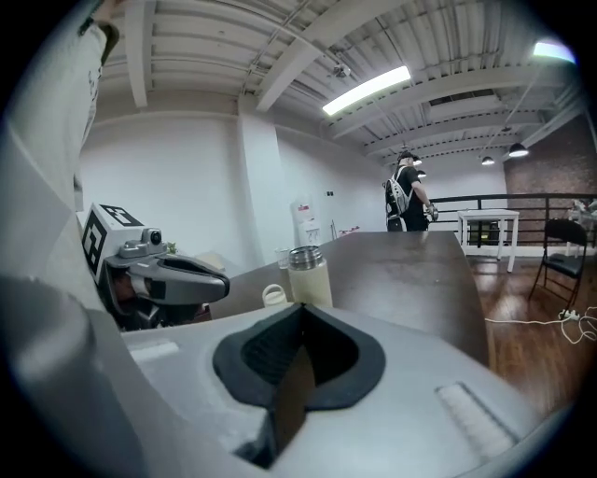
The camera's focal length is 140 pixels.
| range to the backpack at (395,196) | 1.23 meters. |
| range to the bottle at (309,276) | 0.16 meters. |
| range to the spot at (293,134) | 2.01 meters. |
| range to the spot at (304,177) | 2.19 meters. |
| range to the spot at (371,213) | 3.65 meters. |
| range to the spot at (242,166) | 1.48 meters. |
